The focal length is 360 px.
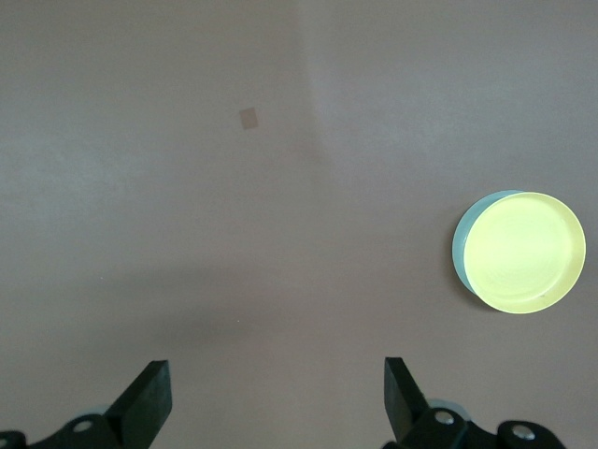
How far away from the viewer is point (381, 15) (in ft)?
1.754

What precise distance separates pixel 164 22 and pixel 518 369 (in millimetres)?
781

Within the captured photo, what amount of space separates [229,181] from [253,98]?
0.430ft

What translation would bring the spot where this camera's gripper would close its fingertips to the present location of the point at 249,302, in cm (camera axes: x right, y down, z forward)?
(-7.4, 5.6, 41.5)

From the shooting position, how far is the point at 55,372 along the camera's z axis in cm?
59.0

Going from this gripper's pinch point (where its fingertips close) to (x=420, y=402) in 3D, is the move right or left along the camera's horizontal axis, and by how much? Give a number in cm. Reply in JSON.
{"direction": "right", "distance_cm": 4.8}

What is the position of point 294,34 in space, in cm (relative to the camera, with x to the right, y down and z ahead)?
(-1.1, -29.0, 53.7)

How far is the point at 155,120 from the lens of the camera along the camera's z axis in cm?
54.9

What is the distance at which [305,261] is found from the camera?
1.880ft

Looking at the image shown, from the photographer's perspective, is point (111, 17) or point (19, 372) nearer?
point (111, 17)

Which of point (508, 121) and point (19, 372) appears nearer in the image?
point (508, 121)

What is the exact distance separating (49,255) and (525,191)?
760mm

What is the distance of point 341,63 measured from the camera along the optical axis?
1.778 feet

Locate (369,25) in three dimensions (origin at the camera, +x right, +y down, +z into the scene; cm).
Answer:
(10.1, -30.2, 53.6)

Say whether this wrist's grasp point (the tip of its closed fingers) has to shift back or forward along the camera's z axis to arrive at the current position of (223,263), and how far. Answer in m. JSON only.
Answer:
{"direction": "forward", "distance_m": 0.408}

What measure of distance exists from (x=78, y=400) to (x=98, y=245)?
0.868 ft

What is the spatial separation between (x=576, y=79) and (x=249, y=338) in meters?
0.647

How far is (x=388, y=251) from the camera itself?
1.879ft

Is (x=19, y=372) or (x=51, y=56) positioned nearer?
(x=51, y=56)

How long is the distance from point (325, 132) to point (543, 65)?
345 millimetres

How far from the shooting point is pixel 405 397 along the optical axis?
11.8cm

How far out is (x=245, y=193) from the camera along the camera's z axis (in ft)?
1.841

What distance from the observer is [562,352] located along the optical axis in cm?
59.3

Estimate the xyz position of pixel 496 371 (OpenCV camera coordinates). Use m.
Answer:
(0.323, 0.237, 0.595)

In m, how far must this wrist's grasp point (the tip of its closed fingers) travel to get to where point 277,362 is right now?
0.455
